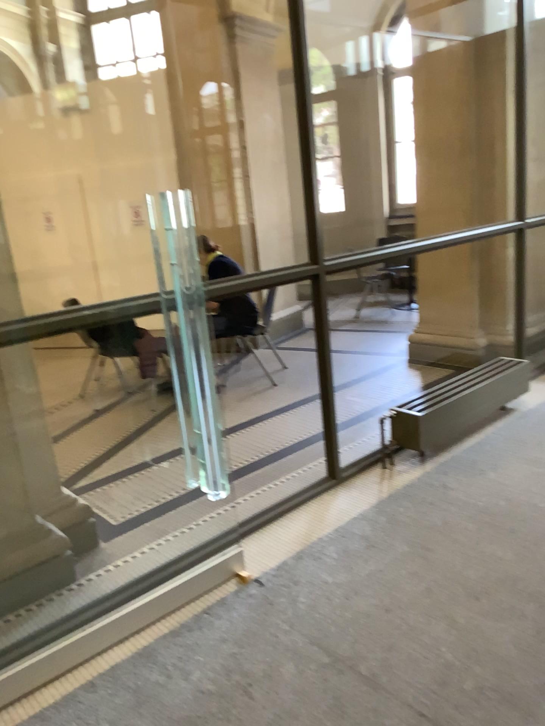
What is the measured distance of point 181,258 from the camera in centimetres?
212

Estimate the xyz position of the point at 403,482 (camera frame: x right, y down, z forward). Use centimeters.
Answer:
(67, 62, 310)

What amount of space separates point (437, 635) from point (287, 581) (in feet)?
2.03

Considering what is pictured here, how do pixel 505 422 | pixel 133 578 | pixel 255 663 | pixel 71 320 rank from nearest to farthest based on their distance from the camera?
1. pixel 255 663
2. pixel 71 320
3. pixel 133 578
4. pixel 505 422

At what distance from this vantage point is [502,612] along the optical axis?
6.86 ft

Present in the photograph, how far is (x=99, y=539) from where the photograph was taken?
113 inches

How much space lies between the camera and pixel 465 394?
3473mm

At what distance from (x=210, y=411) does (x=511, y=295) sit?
2863 millimetres

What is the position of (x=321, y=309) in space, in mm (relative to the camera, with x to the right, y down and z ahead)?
(224, -246, 2854)

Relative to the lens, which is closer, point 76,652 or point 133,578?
point 76,652

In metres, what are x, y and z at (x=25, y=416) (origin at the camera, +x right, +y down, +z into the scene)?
(-1.07, 0.24, 2.60)

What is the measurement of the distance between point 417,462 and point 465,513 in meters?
0.56

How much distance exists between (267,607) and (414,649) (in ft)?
1.85

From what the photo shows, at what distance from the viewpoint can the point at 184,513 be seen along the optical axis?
3.05 m

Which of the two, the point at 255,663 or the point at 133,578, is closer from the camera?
the point at 255,663

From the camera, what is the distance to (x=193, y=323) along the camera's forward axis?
216 centimetres

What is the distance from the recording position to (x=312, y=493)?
3053 mm

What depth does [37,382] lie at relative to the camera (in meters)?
2.70

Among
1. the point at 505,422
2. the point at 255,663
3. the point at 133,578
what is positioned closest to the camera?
the point at 255,663

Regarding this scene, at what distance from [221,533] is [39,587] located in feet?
2.61

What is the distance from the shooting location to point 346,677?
6.19ft

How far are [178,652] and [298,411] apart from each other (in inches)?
95.4

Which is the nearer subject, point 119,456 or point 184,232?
point 184,232
